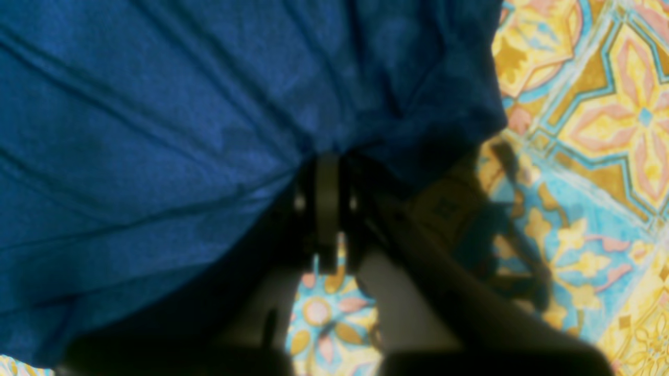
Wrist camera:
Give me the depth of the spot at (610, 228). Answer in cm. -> 14.6 centimeters
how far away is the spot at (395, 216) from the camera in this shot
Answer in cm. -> 8.0 centimeters
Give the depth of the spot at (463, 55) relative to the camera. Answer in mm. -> 131 millimeters
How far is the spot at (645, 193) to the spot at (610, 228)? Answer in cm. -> 2.4 centimeters
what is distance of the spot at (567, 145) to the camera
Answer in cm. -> 14.4 centimeters
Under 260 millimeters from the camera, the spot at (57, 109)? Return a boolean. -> True
